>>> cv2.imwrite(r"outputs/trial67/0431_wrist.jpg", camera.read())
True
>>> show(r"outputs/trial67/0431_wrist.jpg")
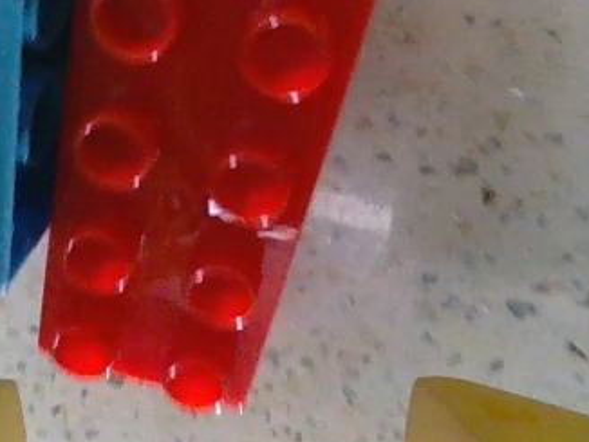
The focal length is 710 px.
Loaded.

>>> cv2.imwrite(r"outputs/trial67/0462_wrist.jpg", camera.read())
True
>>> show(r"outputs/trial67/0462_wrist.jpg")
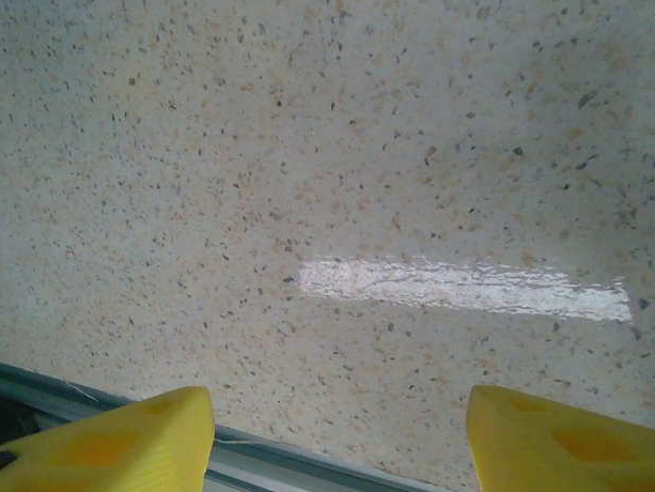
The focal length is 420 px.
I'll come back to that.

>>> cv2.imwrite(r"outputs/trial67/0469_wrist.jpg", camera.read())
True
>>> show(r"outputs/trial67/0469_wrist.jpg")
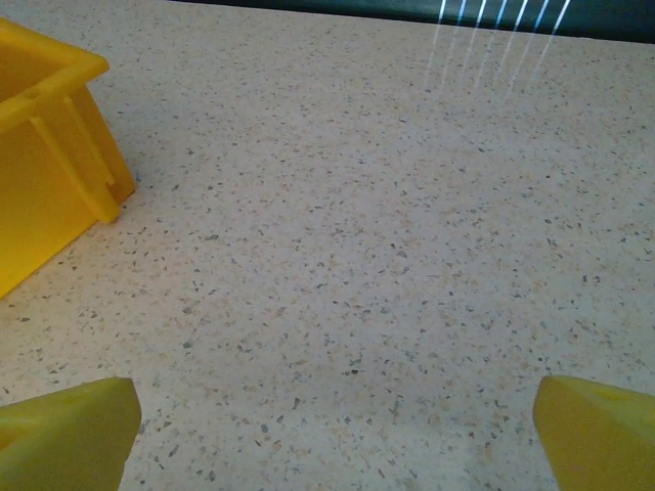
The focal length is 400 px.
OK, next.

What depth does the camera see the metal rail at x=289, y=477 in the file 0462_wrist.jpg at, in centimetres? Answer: 23.2 centimeters
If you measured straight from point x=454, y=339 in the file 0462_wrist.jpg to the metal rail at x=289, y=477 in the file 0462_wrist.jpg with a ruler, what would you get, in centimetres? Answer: 14.1 centimeters
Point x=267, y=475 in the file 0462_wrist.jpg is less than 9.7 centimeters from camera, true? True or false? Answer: false
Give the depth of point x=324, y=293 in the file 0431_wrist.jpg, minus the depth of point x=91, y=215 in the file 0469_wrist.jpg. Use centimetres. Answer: -9.5 centimeters
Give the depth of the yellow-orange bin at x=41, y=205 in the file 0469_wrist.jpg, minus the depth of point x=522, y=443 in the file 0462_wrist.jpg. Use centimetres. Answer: 11.4 centimeters
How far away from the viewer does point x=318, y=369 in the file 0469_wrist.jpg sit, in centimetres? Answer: 17.3 centimeters
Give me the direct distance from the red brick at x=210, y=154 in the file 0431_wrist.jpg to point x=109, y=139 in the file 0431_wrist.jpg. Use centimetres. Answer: 1.2 centimeters
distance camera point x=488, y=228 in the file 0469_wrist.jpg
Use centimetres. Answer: 22.4 centimeters
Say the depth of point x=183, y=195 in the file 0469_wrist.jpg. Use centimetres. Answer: 23.3 centimeters
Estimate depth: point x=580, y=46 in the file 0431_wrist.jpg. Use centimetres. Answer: 9.3 centimeters
